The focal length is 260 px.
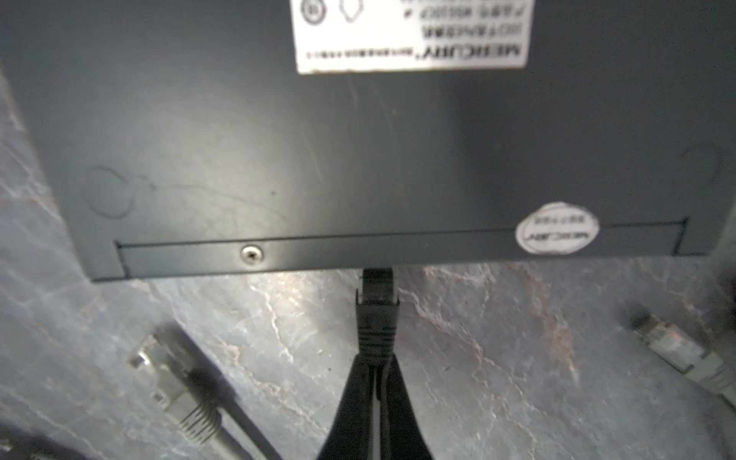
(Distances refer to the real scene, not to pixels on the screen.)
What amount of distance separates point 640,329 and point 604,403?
39 millimetres

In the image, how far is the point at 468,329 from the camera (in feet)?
0.33

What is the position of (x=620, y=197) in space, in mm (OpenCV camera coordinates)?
(59, -5, 61)

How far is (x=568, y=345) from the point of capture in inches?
4.12

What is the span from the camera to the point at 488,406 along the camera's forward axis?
114 mm

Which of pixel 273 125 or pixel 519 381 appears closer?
pixel 273 125

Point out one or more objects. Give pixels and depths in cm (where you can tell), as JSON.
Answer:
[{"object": "flat matte switch", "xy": [358, 159], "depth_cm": 5.7}, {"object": "ribbed black plug", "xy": [378, 303]}]

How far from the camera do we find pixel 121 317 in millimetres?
96

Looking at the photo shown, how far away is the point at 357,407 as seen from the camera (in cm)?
6.9

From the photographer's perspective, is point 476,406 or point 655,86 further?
point 476,406

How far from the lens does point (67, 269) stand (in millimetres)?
90

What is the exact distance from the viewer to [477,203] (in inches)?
2.39

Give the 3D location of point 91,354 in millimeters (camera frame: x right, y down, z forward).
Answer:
(-110, 49, 101)

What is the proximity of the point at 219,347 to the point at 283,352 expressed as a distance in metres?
0.03

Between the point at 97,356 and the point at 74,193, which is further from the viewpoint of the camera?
the point at 97,356

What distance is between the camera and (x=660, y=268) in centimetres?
9.5

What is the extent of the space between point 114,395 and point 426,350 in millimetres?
131

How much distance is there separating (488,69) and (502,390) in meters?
0.12
